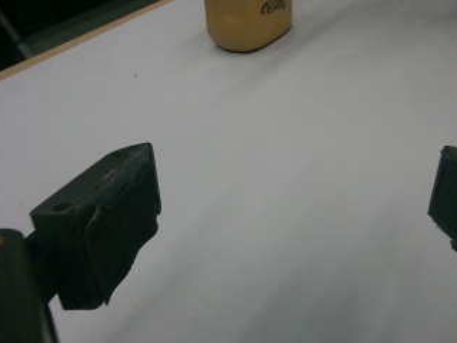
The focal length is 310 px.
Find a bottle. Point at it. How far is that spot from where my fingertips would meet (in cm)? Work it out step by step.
Where the fingertips would meet: pixel (300, 177), depth ≈ 11.2 cm
Bottle: pixel (249, 23), depth ≈ 26.4 cm
Forward = object depth − fingertip depth = 26.4 − 11.2 = 15.2 cm
Right of the fingertips ≈ -3.0 cm
Down from the fingertips ≈ -12.8 cm
Distance = √(forward² + right² + down²) = √(15.2² + (-3.0)² + (-12.8)²) = 20.1 cm
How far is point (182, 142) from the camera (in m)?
0.210
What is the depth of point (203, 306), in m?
0.130
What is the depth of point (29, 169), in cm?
21.4
